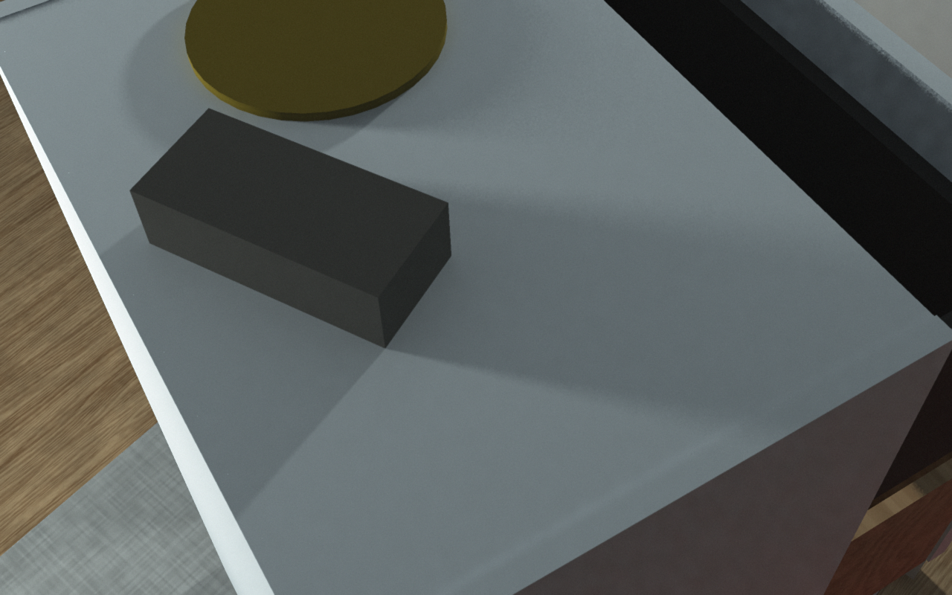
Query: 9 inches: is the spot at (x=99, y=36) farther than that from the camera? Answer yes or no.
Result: Yes
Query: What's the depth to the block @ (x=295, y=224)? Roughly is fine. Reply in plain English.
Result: Roughly 14 inches from the viewpoint.
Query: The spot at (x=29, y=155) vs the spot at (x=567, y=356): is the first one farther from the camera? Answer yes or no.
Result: Yes
